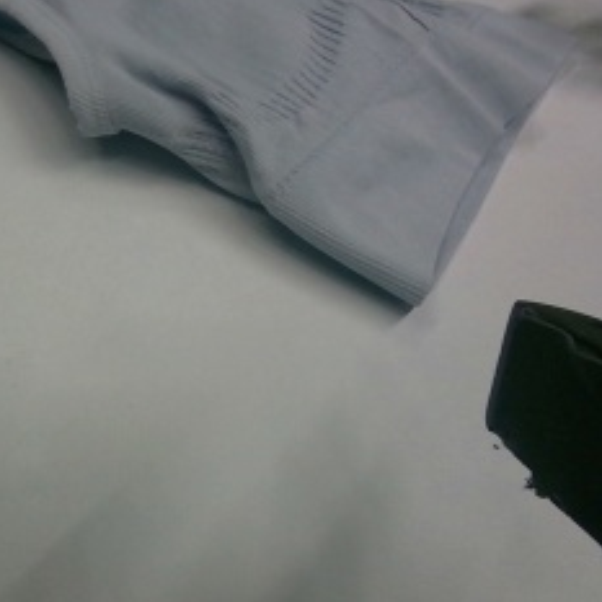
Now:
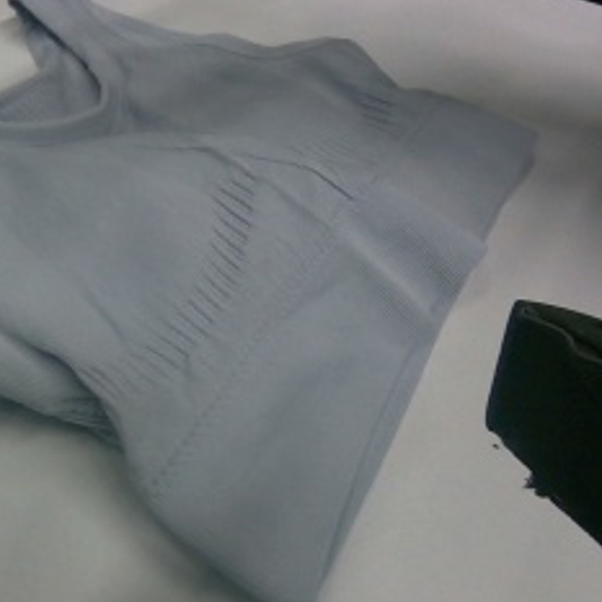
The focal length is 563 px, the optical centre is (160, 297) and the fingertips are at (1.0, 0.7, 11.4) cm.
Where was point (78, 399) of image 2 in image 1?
[201, 133]
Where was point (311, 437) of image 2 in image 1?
[408, 190]
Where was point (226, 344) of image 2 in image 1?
[328, 111]
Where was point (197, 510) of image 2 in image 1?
[320, 206]
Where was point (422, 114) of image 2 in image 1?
[474, 14]
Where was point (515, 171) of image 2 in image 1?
[561, 59]
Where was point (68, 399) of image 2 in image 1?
[192, 133]
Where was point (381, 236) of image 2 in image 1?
[454, 65]
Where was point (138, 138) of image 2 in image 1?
out of view
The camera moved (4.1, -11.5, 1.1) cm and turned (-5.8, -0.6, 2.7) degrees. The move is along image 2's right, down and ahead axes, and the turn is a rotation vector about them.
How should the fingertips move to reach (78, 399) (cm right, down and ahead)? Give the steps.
Match in image 1: (201, 133)
Lens distortion: small
Without the rotation = (201, 133) rotated by (5.8, 0.6, -2.7) degrees = (199, 67)
Disparity in y = 67 - 399 = -332 px
Pixels from centre = 67 - 297 = -230 px
Depth = (focal length × move down - pixels from centre × move ahead) / disparity = (563 × (-11.5) - (-230) × 1.1) / (-332) = (-6474.5 - (-253)) / (-332) = -6221.5 / (-332) = 18.7 cm
Right of the camera = (x - centre x) × depth / focal length = (78 - 160) × 18.7 / 563 = -2.7 cm
Down from the camera = (y - centre y) × depth / focal length = (399 - 297) × 18.7 / 563 = 3.4 cm
From the fingertips = (right, down, depth) - fingertips = (-2.7, 3.4, 18.7) - (1.0, 0.7, 11.4) = (-3.7, 2.7, 7.3) cm
Between the fingers? no
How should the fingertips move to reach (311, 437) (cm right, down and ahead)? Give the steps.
Match in image 1: (408, 190)
Lens distortion: small
Without the rotation = (408, 190) rotated by (5.8, 0.6, -2.7) degrees = (415, 117)
Disparity in y = 117 - 437 = -320 px
Pixels from centre = 117 - 297 = -180 px
Depth = (focal length × move down - pixels from centre × move ahead) / disparity = (563 × (-11.5) - (-180) × 1.1) / (-320) = (-6474.5 - (-198)) / (-320) = -6276.5 / (-320) = 19.6 cm
Right of the camera = (x - centre x) × depth / focal length = (311 - 160) × 19.6 / 563 = 5.3 cm
Down from the camera = (y - centre y) × depth / focal length = (437 - 297) × 19.6 / 563 = 4.9 cm
From the fingertips = (right, down, depth) - fingertips = (5.3, 4.9, 19.6) - (1.0, 0.7, 11.4) = (4.3, 4.2, 8.2) cm
Between the fingers? no
